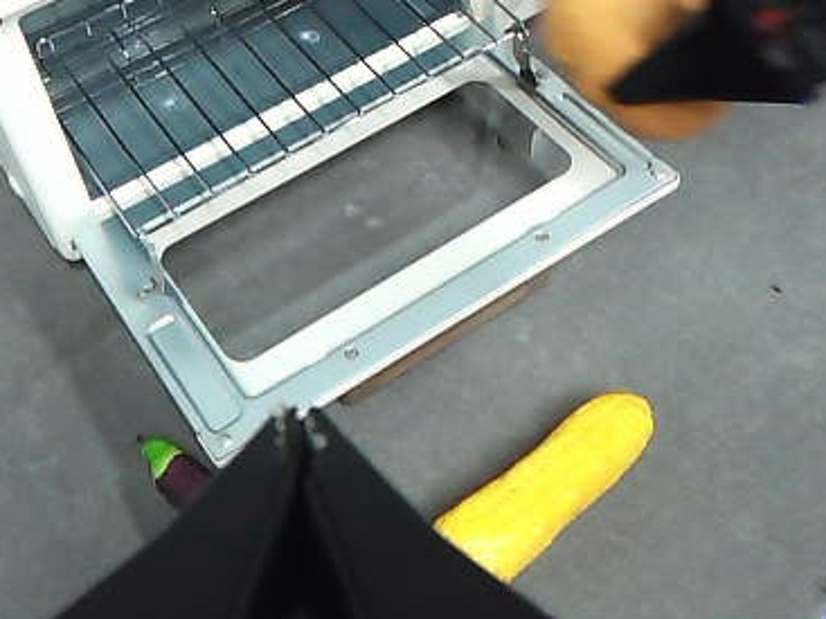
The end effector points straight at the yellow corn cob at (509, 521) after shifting 0.092 m right and 0.206 m down.
